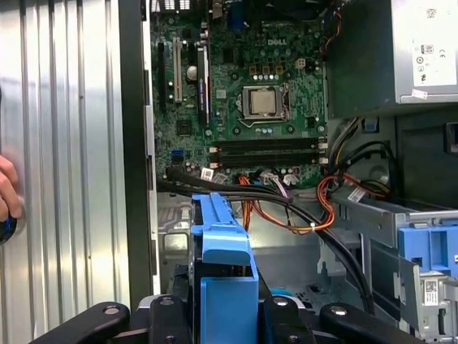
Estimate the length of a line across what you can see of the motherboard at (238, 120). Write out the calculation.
Physical size ≈ 20.3 cm
Opposite edges: (238, 24), (238, 174)
Size in pixels = 174 − 24 = 150 px
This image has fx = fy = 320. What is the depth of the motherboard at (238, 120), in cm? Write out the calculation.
Distance from the camera = focal length × physical size ÷ size in pixels = 320 × 20.3 ÷ 150 = 43.3 cm
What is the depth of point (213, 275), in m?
0.113
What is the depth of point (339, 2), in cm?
39.9
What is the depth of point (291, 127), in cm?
44.3
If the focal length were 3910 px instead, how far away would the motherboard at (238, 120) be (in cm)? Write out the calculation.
Distance from the camera = focal length × physical size ÷ size in pixels = 3910 × 20.3 ÷ 150 = 529.2 cm
